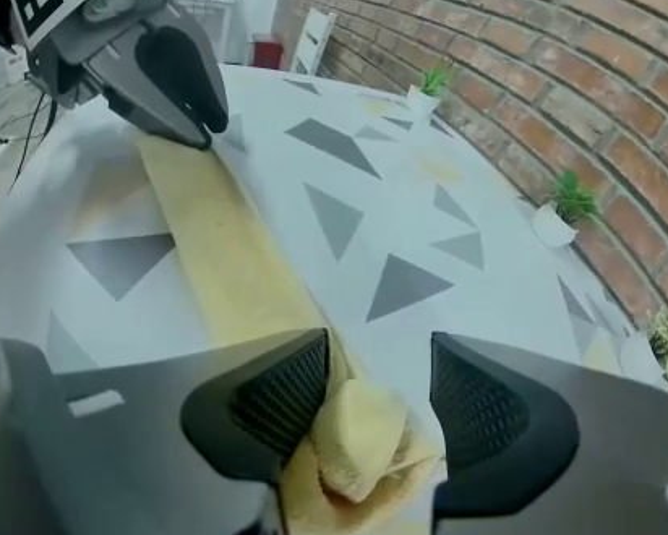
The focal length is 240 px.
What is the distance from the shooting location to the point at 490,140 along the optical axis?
0.337 m

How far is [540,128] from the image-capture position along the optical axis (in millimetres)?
252

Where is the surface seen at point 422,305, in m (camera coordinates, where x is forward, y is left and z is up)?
(0.161, -0.059, -0.027)

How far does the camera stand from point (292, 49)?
3.703 feet

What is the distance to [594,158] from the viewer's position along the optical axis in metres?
0.197

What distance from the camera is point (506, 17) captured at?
0.212m

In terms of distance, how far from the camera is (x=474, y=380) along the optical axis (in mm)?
78

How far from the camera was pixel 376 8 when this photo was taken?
0.475 m

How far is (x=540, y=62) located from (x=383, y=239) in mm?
400

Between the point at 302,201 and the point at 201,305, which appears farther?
the point at 302,201

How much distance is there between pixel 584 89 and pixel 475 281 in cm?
34.0

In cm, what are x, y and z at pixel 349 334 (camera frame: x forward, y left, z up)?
(13.9, -0.8, -3.8)

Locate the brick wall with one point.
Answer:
(633,18)

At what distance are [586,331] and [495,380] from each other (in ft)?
0.796

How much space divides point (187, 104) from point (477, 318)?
29.0 centimetres

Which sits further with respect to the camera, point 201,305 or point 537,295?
point 537,295

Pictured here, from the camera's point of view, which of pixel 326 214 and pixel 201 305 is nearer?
pixel 201 305

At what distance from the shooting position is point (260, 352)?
0.096 meters
